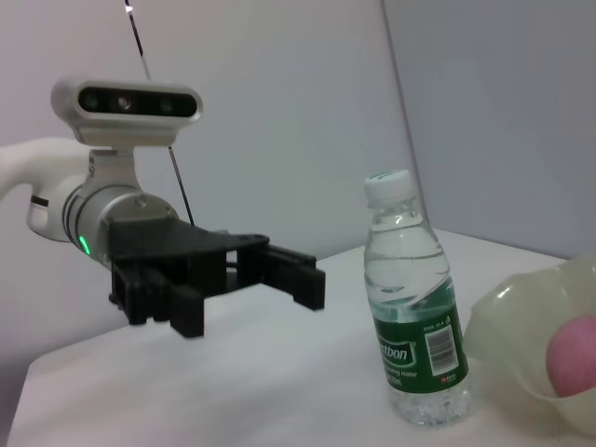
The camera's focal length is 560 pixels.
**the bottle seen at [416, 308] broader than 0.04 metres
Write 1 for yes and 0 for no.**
1

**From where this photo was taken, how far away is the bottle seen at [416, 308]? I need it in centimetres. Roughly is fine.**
37 centimetres

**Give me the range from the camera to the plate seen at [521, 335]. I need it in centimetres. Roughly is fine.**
44 centimetres

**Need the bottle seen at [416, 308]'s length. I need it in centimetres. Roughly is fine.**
18 centimetres

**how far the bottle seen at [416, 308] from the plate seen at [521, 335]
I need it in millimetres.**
116 millimetres

